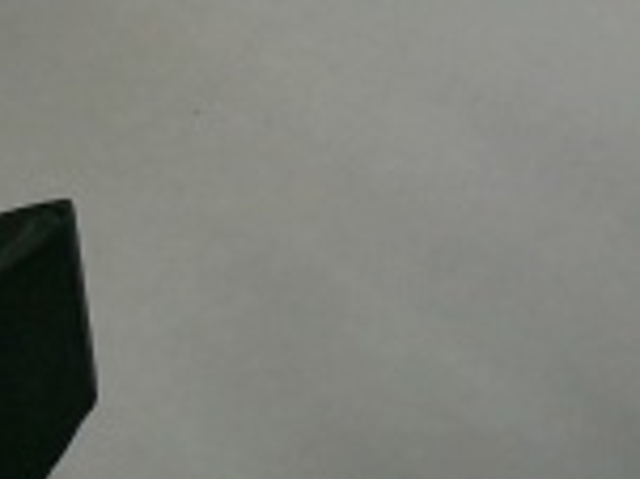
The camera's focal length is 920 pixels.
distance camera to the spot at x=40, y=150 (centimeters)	17
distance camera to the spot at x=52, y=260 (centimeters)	9
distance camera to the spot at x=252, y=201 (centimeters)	16
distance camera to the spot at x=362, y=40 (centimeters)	18
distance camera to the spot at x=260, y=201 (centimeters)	16
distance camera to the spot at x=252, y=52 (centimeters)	18
